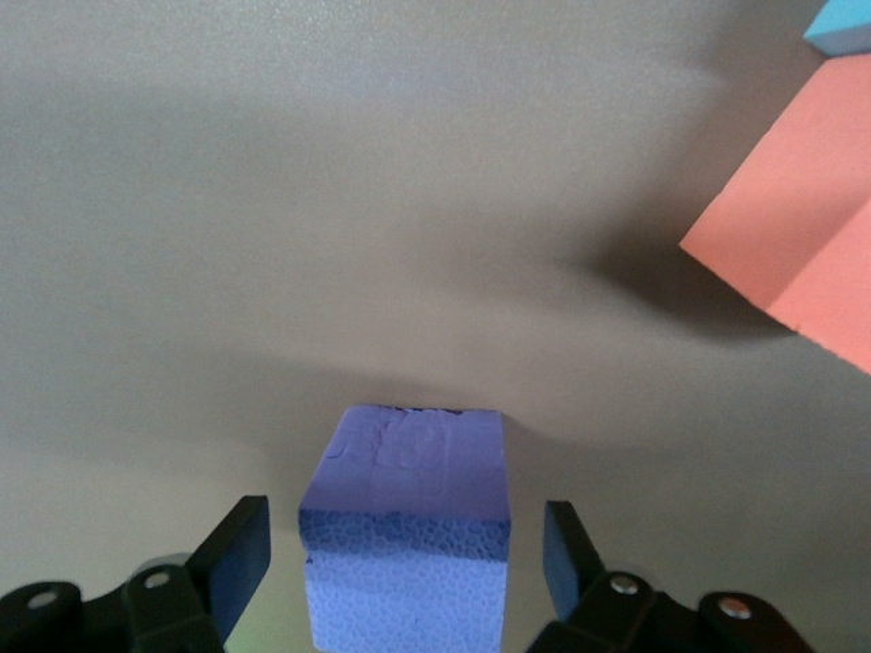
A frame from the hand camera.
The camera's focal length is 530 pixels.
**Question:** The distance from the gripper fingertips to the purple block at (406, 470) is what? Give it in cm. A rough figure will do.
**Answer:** 2 centimetres

